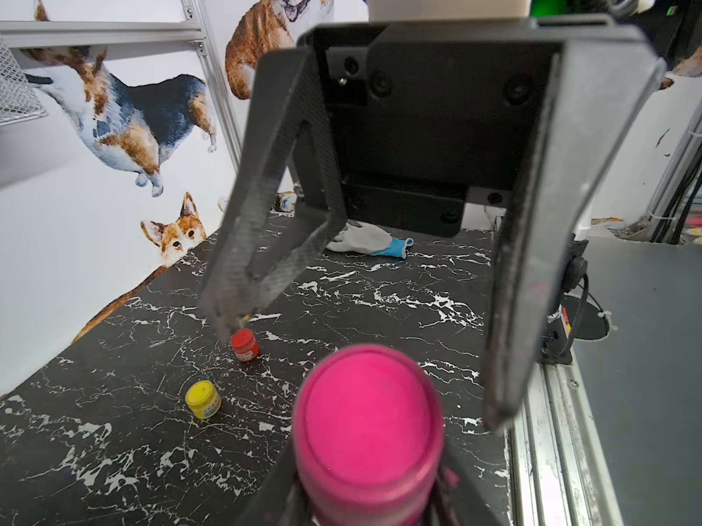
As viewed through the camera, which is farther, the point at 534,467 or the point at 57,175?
the point at 57,175

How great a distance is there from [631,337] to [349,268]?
1.581 ft

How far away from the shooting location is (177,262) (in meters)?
0.714

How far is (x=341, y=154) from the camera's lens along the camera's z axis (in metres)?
0.116

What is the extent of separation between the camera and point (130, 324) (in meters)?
0.566

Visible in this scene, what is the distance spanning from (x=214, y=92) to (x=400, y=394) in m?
0.928

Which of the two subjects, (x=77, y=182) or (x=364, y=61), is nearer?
(x=364, y=61)

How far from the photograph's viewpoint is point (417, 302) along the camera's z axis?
525 mm

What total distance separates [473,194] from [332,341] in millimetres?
405

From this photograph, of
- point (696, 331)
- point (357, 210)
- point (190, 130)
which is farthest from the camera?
point (190, 130)

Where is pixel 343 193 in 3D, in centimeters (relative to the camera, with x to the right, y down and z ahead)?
(-0.3, -2.8, 12.3)

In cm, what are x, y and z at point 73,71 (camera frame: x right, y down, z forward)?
(-48.5, -31.7, 54.4)

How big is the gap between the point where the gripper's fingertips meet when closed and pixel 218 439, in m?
0.366

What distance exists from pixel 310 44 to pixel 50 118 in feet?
2.205

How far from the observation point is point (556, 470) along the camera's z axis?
0.066 m

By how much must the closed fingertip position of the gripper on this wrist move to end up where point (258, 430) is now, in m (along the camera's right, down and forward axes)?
(-0.121, 0.148, 0.288)

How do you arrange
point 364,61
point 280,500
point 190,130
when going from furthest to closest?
point 190,130 → point 364,61 → point 280,500

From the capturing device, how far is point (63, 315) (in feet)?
1.851

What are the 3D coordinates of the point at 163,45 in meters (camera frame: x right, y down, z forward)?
(-0.411, -0.451, 0.669)

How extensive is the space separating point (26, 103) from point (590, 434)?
0.818 m

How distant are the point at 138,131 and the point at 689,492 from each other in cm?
99.8

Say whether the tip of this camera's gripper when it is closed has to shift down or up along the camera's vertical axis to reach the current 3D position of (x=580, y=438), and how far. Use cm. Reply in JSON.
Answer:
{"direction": "down", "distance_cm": 14.2}

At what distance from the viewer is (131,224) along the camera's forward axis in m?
0.658

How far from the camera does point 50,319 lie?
54.8 cm

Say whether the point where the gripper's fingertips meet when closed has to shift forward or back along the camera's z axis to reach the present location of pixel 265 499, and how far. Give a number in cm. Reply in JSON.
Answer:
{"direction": "back", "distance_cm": 3.1}

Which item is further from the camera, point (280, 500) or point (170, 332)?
point (170, 332)

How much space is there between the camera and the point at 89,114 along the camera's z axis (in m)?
0.575
